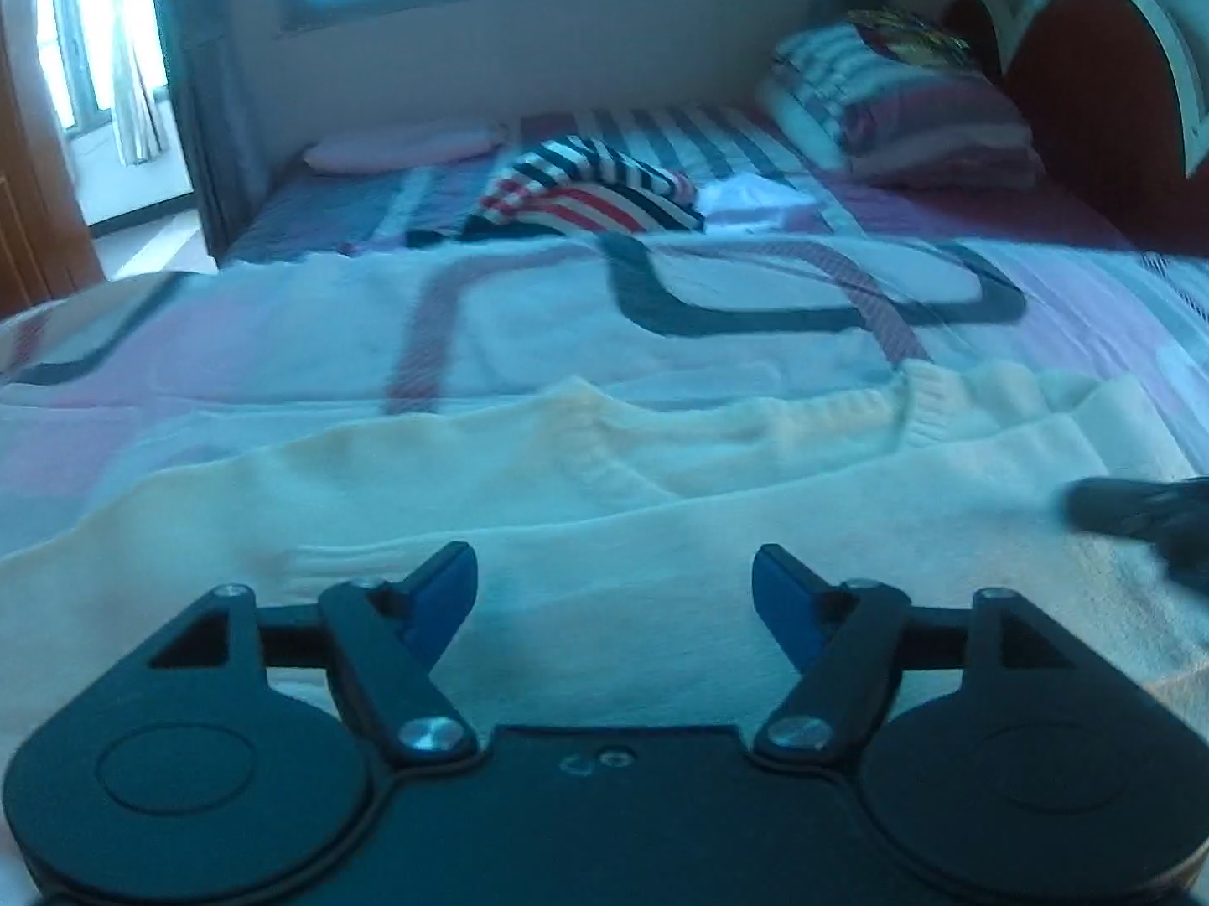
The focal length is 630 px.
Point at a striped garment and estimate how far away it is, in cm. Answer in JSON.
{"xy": [592, 191], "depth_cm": 76.5}
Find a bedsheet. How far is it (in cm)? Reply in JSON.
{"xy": [718, 308], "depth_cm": 31.1}
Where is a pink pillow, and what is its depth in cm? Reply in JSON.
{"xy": [399, 149], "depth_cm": 138.4}
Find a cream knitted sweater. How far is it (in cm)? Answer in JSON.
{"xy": [634, 476], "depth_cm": 22.1}
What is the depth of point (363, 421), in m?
0.240
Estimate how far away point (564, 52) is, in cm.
154.0
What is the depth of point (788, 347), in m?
0.287
